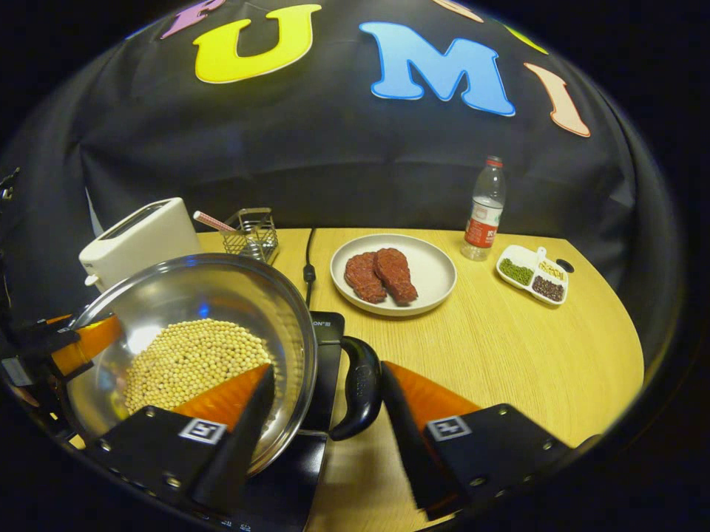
between the point at (429, 157) and the point at (492, 383) which is further from camera
Answer: It's the point at (429, 157).
Camera-to-point at (475, 293) range?
Answer: Somewhere near 362 millimeters.
ok so the point at (371, 343) and the point at (406, 192), which one is further away from the camera in this shot
Answer: The more distant is the point at (406, 192).
distance the point at (492, 383) and the point at (475, 293)
Answer: They're about 180 millimeters apart.
Along the viewing direction, how far away is the point at (425, 177)?
Answer: The camera is 489 millimeters from the point at (425, 177).
Find the distance between the point at (302, 238) and the camera.
Answer: Roughly 513 millimeters from the viewpoint.
